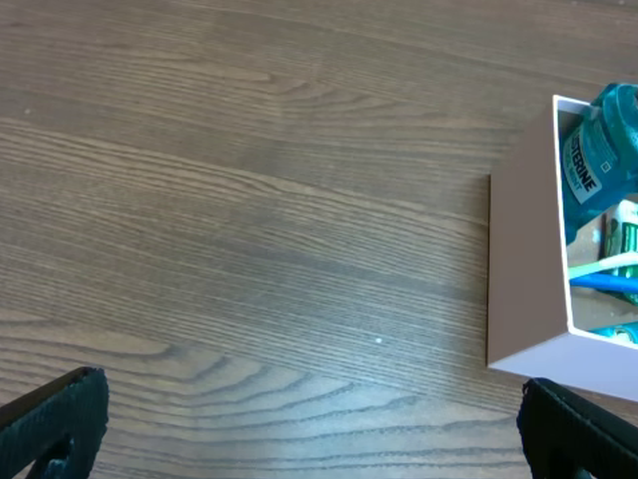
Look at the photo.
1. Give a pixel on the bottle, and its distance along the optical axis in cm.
(618, 138), 27.7 centimetres
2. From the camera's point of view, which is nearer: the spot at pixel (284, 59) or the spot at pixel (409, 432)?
The spot at pixel (409, 432)
